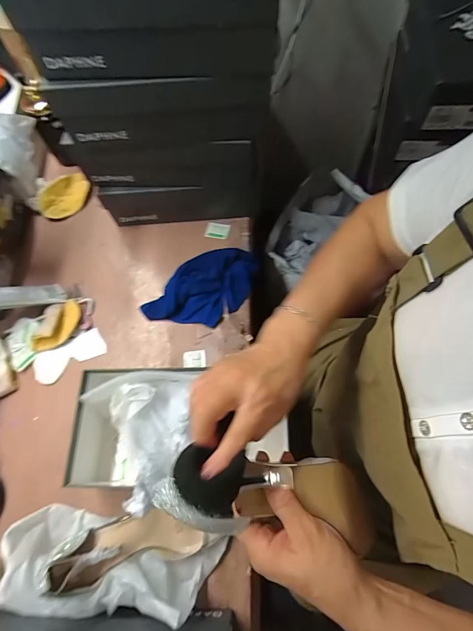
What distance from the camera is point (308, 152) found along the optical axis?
1.095m

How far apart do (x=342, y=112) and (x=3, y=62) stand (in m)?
0.862

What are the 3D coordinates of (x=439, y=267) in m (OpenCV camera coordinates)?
(0.158, -0.038, 0.267)

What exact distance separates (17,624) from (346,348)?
510mm

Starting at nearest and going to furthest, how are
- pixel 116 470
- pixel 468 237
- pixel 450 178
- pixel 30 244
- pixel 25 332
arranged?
pixel 468 237 → pixel 450 178 → pixel 116 470 → pixel 25 332 → pixel 30 244

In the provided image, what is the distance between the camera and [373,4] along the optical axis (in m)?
0.698

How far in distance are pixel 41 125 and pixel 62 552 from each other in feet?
2.433

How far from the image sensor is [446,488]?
0.856 ft

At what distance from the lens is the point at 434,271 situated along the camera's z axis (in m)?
0.272

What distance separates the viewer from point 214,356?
0.589 meters

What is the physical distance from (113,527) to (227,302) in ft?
1.227

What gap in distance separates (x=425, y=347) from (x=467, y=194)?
118mm

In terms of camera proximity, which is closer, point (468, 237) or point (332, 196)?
point (468, 237)

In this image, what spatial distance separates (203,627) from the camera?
1.320 ft

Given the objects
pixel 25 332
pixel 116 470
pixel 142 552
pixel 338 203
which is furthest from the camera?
pixel 338 203

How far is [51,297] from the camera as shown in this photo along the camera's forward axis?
616 mm

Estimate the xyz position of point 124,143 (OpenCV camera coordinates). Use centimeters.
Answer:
(-17.0, -25.9, 51.8)

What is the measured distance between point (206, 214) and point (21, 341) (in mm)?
416

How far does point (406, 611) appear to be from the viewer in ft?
0.913

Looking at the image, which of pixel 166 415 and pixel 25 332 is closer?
pixel 166 415

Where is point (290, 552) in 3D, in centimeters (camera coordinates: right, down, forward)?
(4.4, 19.2, 27.8)

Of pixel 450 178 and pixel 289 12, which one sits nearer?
pixel 450 178

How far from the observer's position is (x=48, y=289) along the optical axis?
624mm
